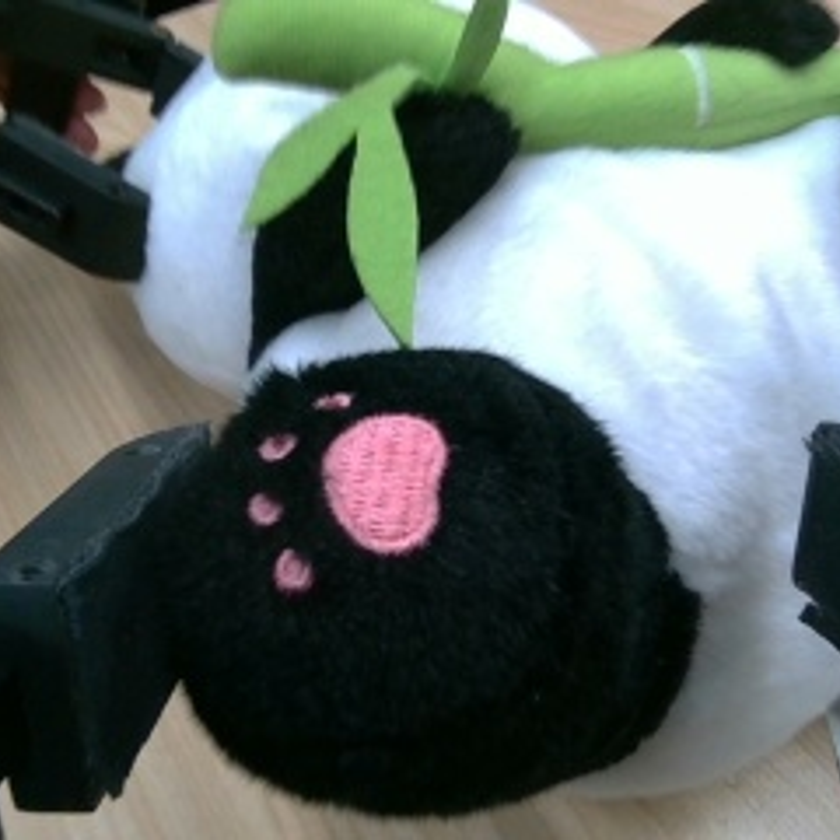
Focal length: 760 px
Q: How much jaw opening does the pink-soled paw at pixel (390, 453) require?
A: 1.1 centimetres
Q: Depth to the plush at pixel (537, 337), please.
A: 10.7 centimetres
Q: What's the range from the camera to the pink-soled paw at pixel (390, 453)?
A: 7.7 centimetres
